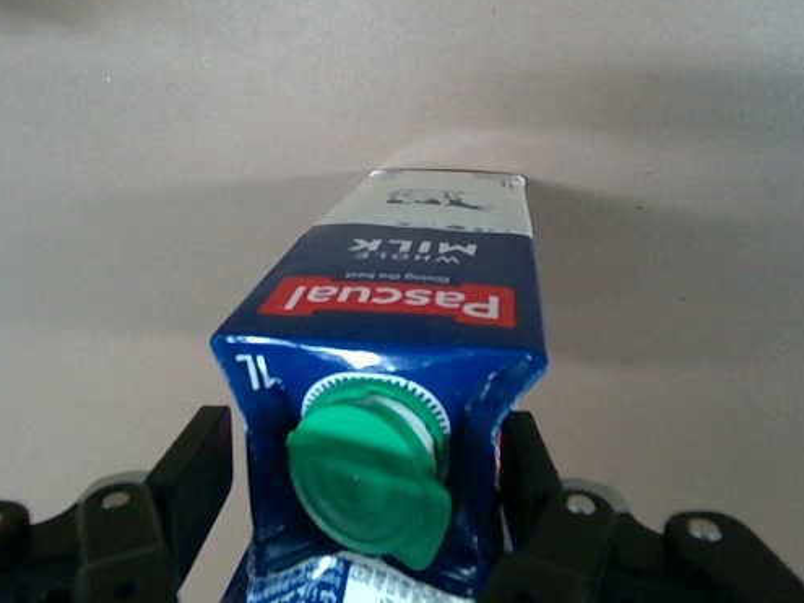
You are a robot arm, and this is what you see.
Width across the green cap, please. Tell me briefly.
=> Edge to edge, the green cap spans 0.033 m.
Depth to the green cap, please. Tell me briefly.
=> The distance between the lens and the green cap is 0.125 m.
